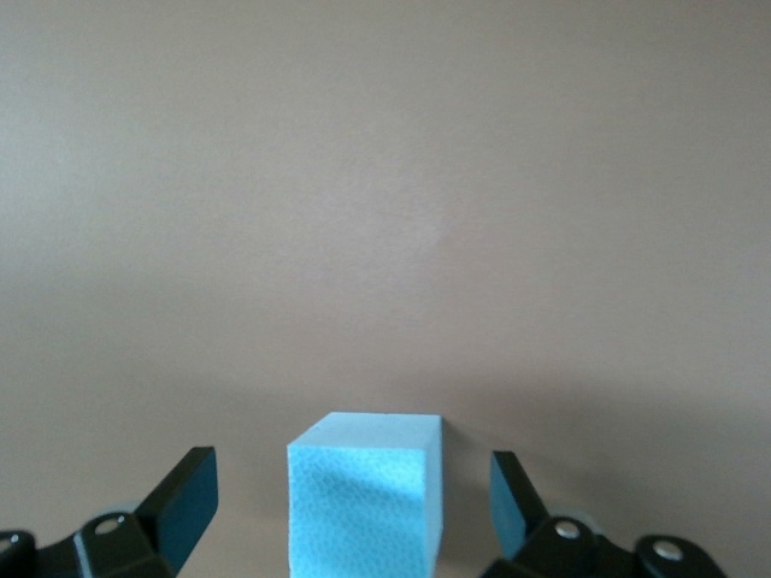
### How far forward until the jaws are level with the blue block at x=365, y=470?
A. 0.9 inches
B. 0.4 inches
A. 0.9 inches

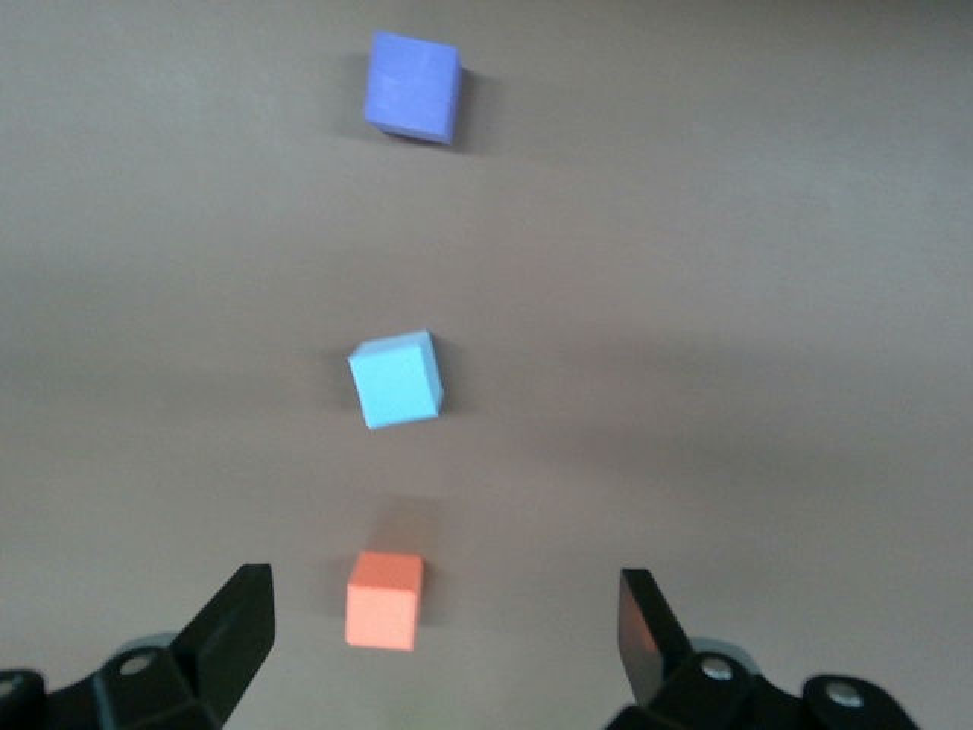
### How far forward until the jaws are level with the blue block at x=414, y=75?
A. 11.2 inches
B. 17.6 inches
A. 11.2 inches

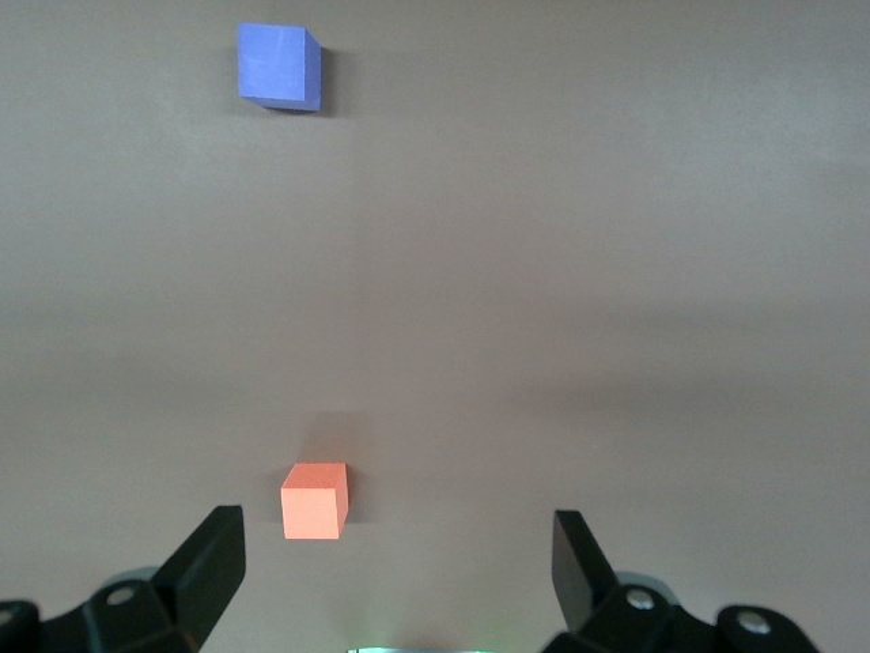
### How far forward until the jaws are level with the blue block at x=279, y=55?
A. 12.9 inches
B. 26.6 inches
A. 12.9 inches

